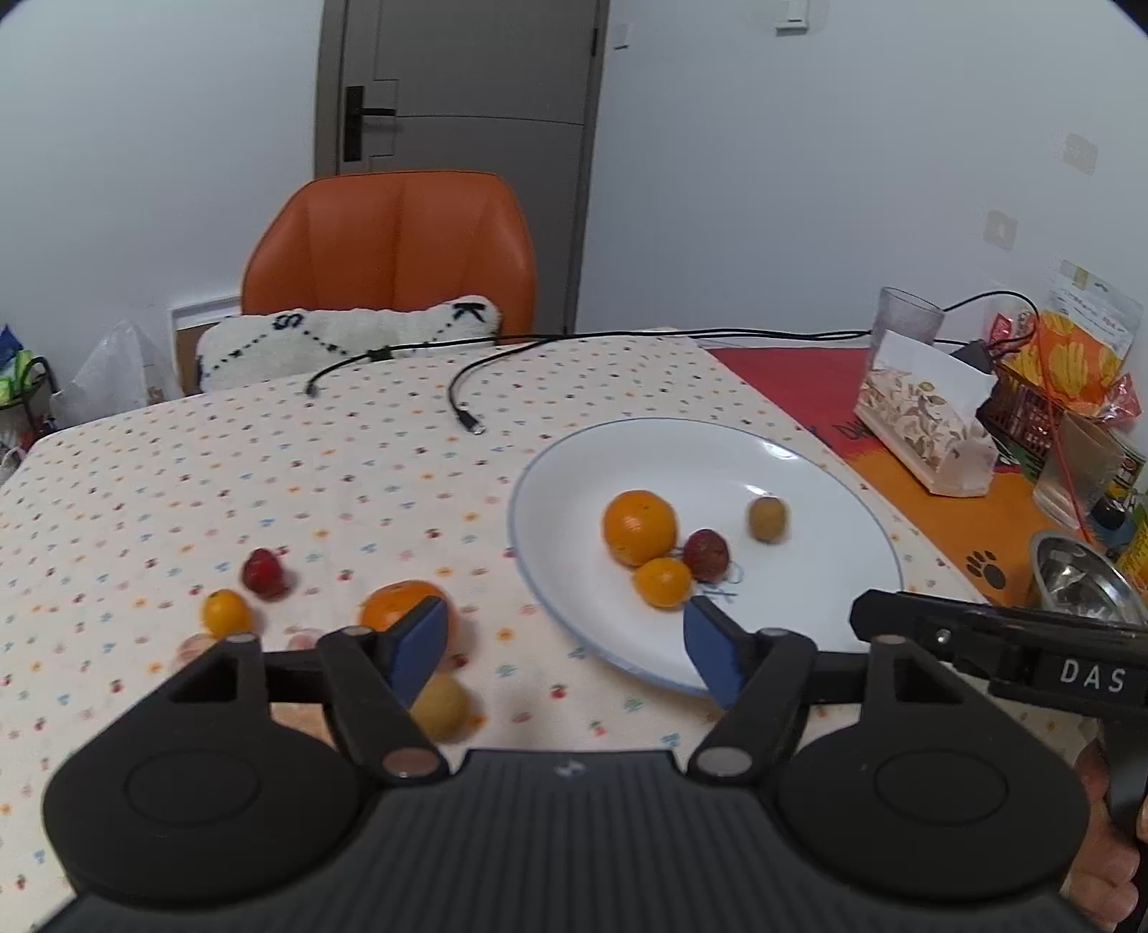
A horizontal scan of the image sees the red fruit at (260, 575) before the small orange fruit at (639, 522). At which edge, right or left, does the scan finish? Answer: right
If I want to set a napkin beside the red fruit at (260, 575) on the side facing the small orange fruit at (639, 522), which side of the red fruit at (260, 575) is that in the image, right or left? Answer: right
